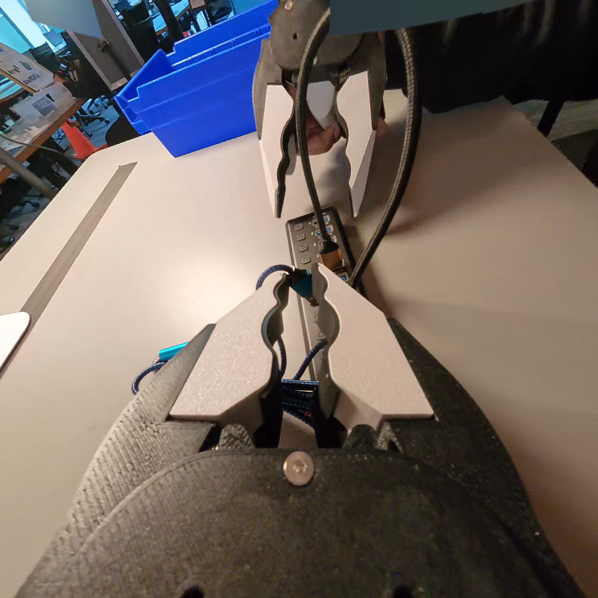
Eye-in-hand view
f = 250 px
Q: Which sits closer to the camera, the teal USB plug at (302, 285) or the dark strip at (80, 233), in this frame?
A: the teal USB plug
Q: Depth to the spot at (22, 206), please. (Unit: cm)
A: 315 cm, roughly.
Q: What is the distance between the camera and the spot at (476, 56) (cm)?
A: I'd estimate 25 cm.
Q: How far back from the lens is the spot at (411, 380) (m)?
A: Depth: 0.07 m.
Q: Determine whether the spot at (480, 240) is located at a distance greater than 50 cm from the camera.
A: no
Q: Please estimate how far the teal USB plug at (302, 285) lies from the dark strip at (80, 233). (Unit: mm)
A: Approximately 440 mm.
